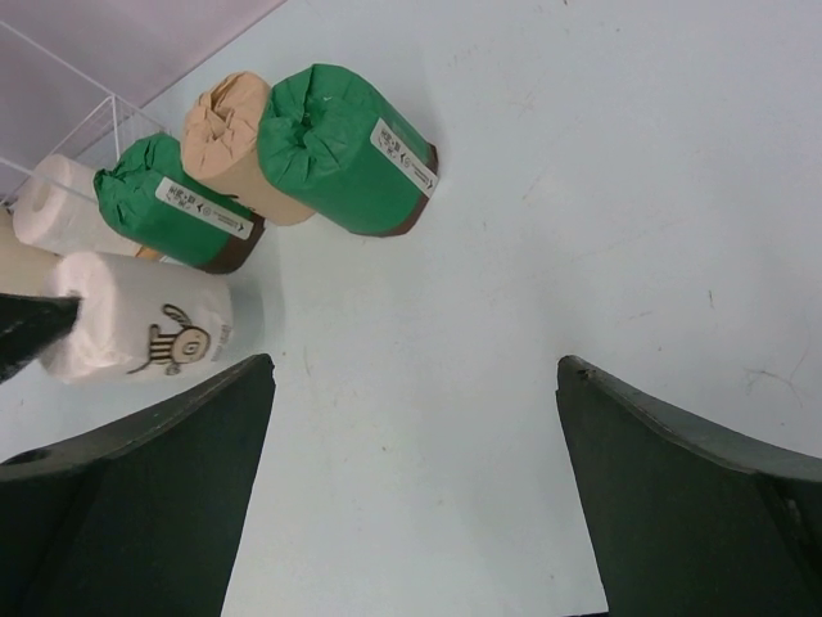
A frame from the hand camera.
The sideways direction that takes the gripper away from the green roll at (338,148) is right.
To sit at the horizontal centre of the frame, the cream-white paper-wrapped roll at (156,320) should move right.
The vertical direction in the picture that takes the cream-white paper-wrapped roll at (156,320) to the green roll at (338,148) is up.
